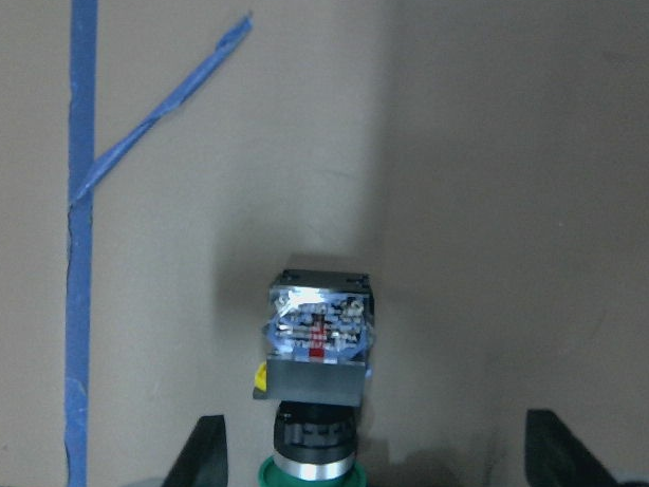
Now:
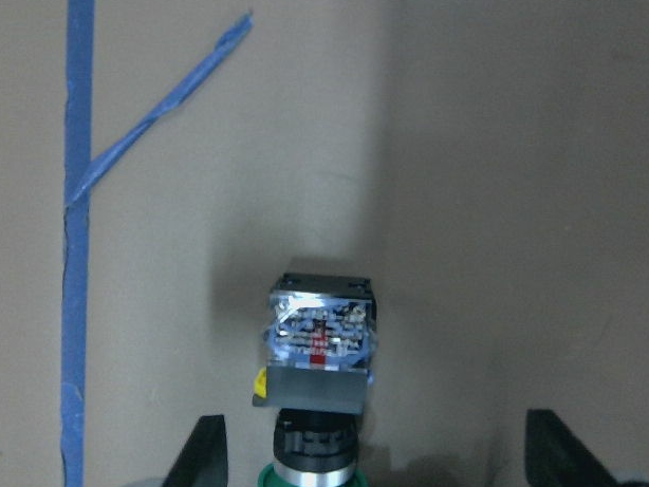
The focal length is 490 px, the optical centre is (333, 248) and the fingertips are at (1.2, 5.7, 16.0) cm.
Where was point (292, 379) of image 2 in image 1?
[291, 373]
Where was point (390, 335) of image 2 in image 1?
[388, 329]
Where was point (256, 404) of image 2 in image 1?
[256, 397]
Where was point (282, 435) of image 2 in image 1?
[282, 427]
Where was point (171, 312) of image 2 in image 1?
[173, 308]
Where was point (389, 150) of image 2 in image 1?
[385, 150]
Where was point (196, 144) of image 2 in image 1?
[197, 144]
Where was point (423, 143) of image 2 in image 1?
[419, 142]
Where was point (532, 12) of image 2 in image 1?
[525, 14]
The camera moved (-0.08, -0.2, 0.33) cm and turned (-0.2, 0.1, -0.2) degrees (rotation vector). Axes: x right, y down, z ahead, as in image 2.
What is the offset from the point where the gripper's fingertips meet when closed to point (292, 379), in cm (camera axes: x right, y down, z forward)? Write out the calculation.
Match in image 1: (291, 373)
Lens distortion: small
Without the rotation = (291, 373) rotated by (0.2, -0.1, 0.2) degrees = (290, 371)
Parallax in y = 371 − 379 = -8 px, too small to triangulate
Depth by eye ≈ 16.2 cm
Right of the camera = (x − centre x) × depth ÷ focal length = (292 − 333) × 16.2 ÷ 490 = -1.4 cm
Down from the camera = (y − centre y) × depth ÷ focal length = (379 − 248) × 16.2 ÷ 490 = 4.3 cm
Offset = (right, down, depth) − fingertips = (-1.4, 4.3, 16.2) − (1.2, 5.7, 16.0) = (-2.6, -1.4, 0.2) cm
Between the fingers? maybe
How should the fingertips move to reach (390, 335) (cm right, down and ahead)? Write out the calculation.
Match in image 1: (388, 329)
Lens distortion: small
Without the rotation = (388, 329) rotated by (0.2, -0.1, 0.2) degrees = (387, 327)
Parallax in y = 327 − 335 = -8 px, too small to triangulate
Depth by eye ≈ 18.7 cm
Right of the camera = (x − centre x) × depth ÷ focal length = (390 − 333) × 18.7 ÷ 490 = 2.2 cm
Down from the camera = (y − centre y) × depth ÷ focal length = (335 − 248) × 18.7 ÷ 490 = 3.3 cm
Offset = (right, down, depth) − fingertips = (2.2, 3.3, 18.7) − (1.2, 5.7, 16.0) = (1.0, -2.4, 2.7) cm
Between the fingers? no
